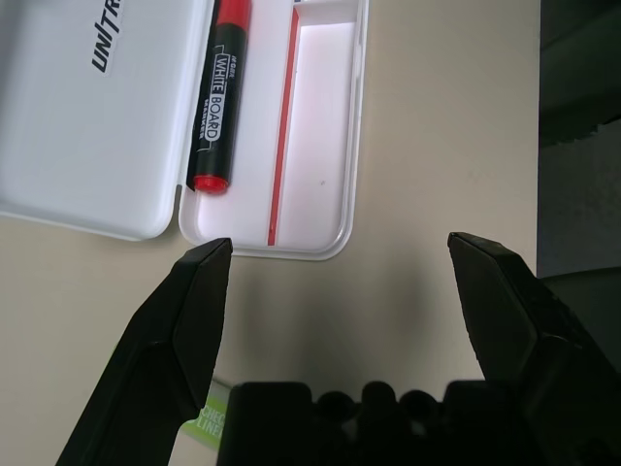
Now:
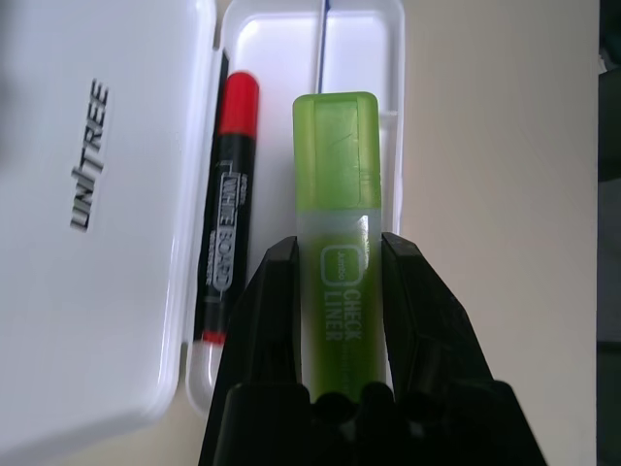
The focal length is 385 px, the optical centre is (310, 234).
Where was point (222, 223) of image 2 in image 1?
[214, 90]
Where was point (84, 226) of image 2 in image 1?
[102, 69]
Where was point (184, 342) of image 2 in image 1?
[179, 183]
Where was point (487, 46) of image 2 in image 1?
out of view
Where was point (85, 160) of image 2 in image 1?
[106, 19]
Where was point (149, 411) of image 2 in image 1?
[148, 228]
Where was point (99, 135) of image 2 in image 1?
[117, 5]
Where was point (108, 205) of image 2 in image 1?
[122, 59]
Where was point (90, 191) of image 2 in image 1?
[109, 44]
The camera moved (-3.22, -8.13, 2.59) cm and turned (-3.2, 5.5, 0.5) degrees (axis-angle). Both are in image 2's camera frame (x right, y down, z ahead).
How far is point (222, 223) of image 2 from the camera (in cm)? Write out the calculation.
In image 1: (214, 90)
Lens distortion: small
Corrected for the turn = (214, 90) rotated by (3.2, -5.5, -0.5) degrees = (169, 61)
Disparity in y = 61 - 223 = -162 px
Pixels from centre = 61 - 234 = -173 px
Depth = (focal length · move down - pixels from centre · move ahead) / disparity = (385 · (-8.13) - (-173) · 2.59) / (-162) = (-3130.05 - (-448.07)) / (-162) = -2681.98 / (-162) = 16.6 cm
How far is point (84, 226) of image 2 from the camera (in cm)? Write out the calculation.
In image 1: (102, 69)
Lens distortion: small
Corrected for the turn = (102, 69) rotated by (3.2, -5.5, -0.5) degrees = (43, 34)
Disparity in y = 34 - 226 = -192 px
Pixels from centre = 34 - 234 = -200 px
Depth = (focal length · move down - pixels from centre · move ahead) / disparity = (385 · (-8.13) - (-200) · 2.59) / (-192) = (-3130.05 - (-518)) / (-192) = -2612.05 / (-192) = 13.6 cm
